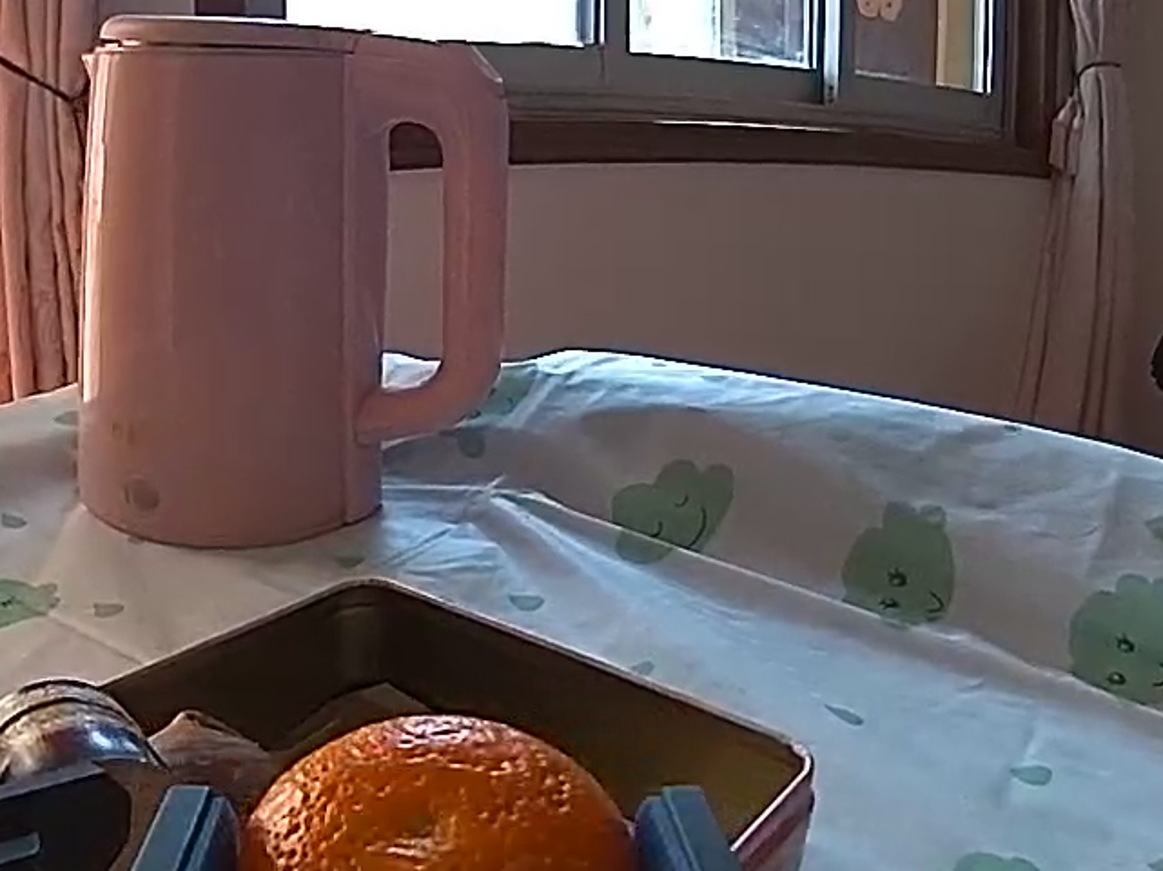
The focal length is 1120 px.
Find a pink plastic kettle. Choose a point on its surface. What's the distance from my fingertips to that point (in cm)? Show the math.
Where the fingertips would meet: pixel (435, 834), depth: about 12.9 cm
Pink plastic kettle: pixel (236, 411), depth: about 44.4 cm
Forward = object depth - fingertip depth = 44.4 - 12.9 = 31.5 cm
Right of the fingertips: about -7.8 cm
Down from the fingertips: about -8.3 cm
Straight-line distance = sqrt(forward^2 + right^2 + down^2) = sqrt(31.5^2 + (-7.8)^2 + (-8.3)^2) = 33.5 cm
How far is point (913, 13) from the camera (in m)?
1.85
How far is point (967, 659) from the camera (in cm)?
35.4
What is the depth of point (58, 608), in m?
0.40
